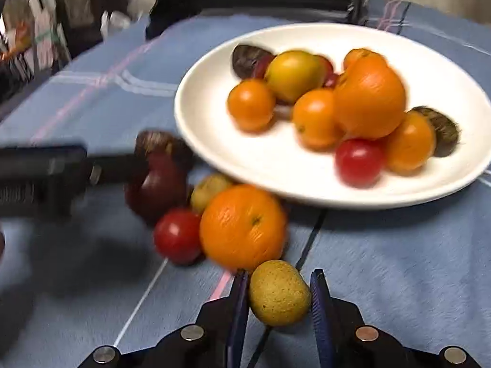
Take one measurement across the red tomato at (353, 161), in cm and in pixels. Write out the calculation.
True span ~ 2.9 cm
Endpoints: (334, 157), (382, 169)
Span in pixels = sqrt((382 - 334)**2 + (169 - 157)**2) = 49 px
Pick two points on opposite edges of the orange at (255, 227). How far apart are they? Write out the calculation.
True span ~ 4.1 cm
Endpoints: (200, 227), (286, 227)
Span in pixels = 286 - 200 = 86 px
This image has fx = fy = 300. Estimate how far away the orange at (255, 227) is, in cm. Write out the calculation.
Depth = focal length * true span / span in pixels = 300 * 4.1 / 86 = 14.3 cm
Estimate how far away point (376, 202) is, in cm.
13.3
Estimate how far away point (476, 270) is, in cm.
14.0
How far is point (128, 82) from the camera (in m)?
0.303
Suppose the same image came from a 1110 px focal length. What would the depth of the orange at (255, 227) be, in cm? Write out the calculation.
Depth = focal length * true span / span in pixels = 1110 * 4.1 / 86 = 52.9 cm
